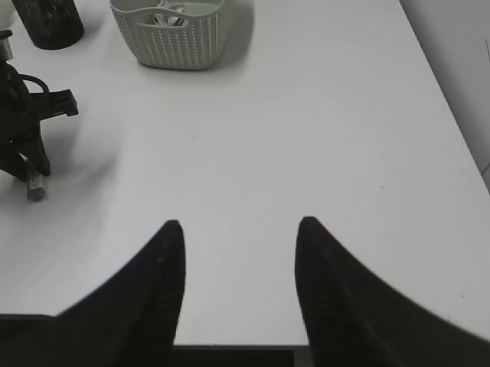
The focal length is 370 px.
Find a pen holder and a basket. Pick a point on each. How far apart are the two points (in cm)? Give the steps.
Pen holder: pixel (51, 22), depth ≈ 54.0 cm
Basket: pixel (189, 46), depth ≈ 48.5 cm
Offset across the image ≈ 21.0 cm
Depth offset = 54.0 − 48.5 = 5.5 cm
Total distance = √(offset across the image² + depth offset²) = √(21.0² + 5.5²) = 21.7 cm
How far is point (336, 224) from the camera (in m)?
0.374
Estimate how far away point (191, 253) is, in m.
0.356
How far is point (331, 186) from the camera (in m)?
0.402
